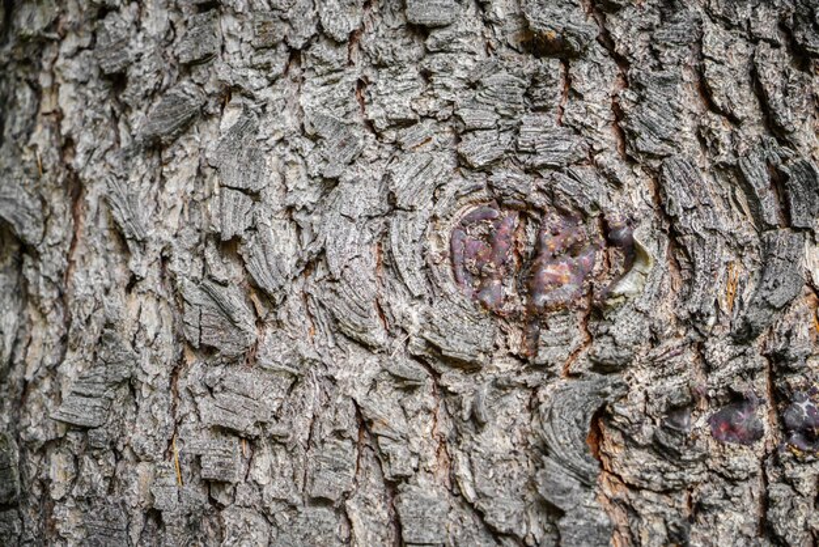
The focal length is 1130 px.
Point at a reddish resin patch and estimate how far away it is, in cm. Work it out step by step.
Pixel: (537, 262)
Edges: (452, 261), (633, 262)
Size in the image = sqrt((633 - 452)^2 + (262 - 261)^2) = 181 px
Actual size: about 7.1 cm
Distance = focal length * actual size / size in the image = 1130 * 7.1 / 181 = 44.3 cm
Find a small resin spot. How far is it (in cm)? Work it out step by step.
Pixel: (737, 423)
Edges: (711, 428), (759, 420)
Size in the image = sqrt((759 - 711)^2 + (428 - 420)^2) = 49 px
Actual size: about 1.9 cm
Distance = focal length * actual size / size in the image = 1130 * 1.9 / 49 = 43.8 cm
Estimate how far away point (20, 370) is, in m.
0.49
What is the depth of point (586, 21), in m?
0.45
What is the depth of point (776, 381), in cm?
43.7
